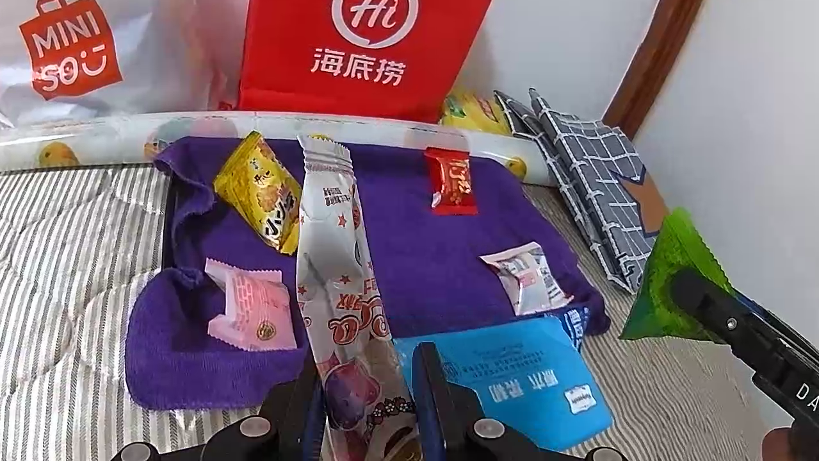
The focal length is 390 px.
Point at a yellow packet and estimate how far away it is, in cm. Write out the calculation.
Position in the image: (255, 184)
Opposite edges: (245, 219), (290, 174)
Span in pixels = √((290 − 245)² + (219 − 174)²) = 64 px
Actual span ≈ 4.7 cm
Distance = focal length × actual span / span in pixels = 390 × 4.7 / 64 = 28.6 cm
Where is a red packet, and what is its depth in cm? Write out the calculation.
Position in the image: (447, 164)
Opposite edges: (446, 149), (455, 214)
Span in pixels = √((455 − 446)² + (214 − 149)²) = 66 px
Actual span ≈ 6.7 cm
Distance = focal length × actual span / span in pixels = 390 × 6.7 / 66 = 39.6 cm
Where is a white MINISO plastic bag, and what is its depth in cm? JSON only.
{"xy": [77, 5], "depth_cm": 19.4}
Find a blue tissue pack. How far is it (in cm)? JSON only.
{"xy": [526, 370], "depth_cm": 19.8}
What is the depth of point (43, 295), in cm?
19.9
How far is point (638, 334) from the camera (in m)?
0.169
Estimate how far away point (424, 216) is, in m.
0.364
